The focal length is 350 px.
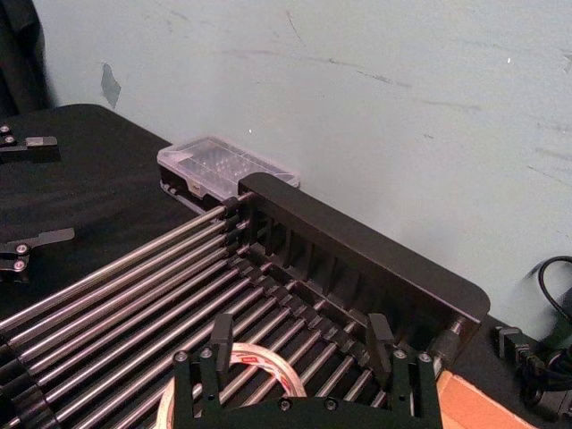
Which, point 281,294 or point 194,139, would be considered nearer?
point 281,294

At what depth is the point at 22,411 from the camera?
218 mm

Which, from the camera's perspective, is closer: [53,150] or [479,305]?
[479,305]

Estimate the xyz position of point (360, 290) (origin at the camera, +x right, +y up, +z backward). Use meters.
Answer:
(0.056, -0.056, -0.274)

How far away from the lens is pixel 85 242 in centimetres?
36.4

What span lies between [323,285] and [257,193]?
0.319 ft

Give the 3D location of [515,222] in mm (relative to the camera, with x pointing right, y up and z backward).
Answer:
(178, -3, -274)

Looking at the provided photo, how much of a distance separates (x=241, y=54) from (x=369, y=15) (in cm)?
16.2

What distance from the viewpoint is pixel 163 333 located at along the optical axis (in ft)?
0.917

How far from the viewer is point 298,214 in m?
0.282

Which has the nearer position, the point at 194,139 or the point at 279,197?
the point at 279,197

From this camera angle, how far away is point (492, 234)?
29.0 centimetres

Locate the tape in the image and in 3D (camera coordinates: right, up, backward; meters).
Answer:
[260,364], at (-0.020, -0.103, -0.250)

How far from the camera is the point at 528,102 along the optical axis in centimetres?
23.4

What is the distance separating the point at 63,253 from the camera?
0.351m

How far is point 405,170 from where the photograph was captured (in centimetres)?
31.8

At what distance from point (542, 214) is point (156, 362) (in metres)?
0.307

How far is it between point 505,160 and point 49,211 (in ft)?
1.513
